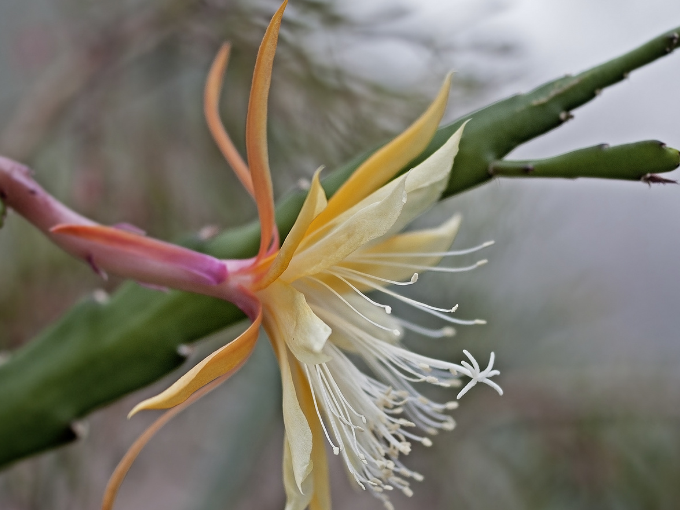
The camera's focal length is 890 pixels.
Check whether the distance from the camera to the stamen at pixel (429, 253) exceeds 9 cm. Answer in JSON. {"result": true}
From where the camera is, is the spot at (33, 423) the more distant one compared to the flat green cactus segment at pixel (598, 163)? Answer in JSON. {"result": true}
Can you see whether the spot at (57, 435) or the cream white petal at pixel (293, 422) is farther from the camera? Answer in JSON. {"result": "spot at (57, 435)"}
